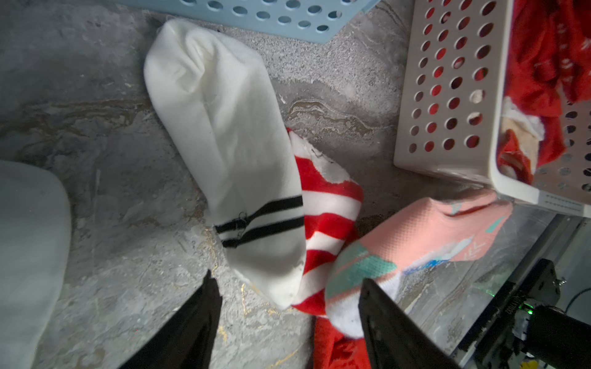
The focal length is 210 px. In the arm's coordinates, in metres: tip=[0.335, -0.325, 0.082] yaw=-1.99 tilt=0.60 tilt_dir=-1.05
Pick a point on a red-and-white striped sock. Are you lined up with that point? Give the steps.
Red-and-white striped sock: at (330, 205)
Going straight down, the gripper lands at: (278, 274)
Error right in the picture ~ 0.038 m
Error up in the picture ~ 0.032 m
Picture right, in the arm's axes = (cos(yaw), sin(yaw)) = (cos(-1.99), sin(-1.99)) = (-0.407, -0.913)
Picture up, in the arm's axes = (-sin(yaw), cos(yaw)) = (0.913, -0.407)
Move = error right * picture right + error up * picture up = 0.038 * (-0.407, -0.913) + 0.032 * (0.913, -0.407) = (0.014, -0.048) m
Goal = tip + move = (0.335, -0.325) + (0.014, -0.048) = (0.349, -0.373) m
Distance to move = sqrt(0.014**2 + (-0.048)**2) = 0.050 m
Lined up (within 0.02 m)? 0.050 >= 0.02, so no
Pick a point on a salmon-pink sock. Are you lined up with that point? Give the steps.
Salmon-pink sock: at (431, 229)
Going straight down, the gripper lands at: (278, 274)
Error right in the picture ~ 0.074 m
Error up in the picture ~ 0.023 m
Picture right, in the arm's axes = (cos(yaw), sin(yaw)) = (cos(-1.99), sin(-1.99)) = (-0.407, -0.913)
Picture up, in the arm's axes = (-sin(yaw), cos(yaw)) = (0.913, -0.407)
Move = error right * picture right + error up * picture up = 0.074 * (-0.407, -0.913) + 0.023 * (0.913, -0.407) = (-0.009, -0.077) m
Goal = tip + move = (0.335, -0.325) + (-0.009, -0.077) = (0.326, -0.402) m
Distance to move = sqrt((-0.009)**2 + (-0.077)**2) = 0.078 m
Lined up (within 0.02 m)? 0.078 >= 0.02, so no
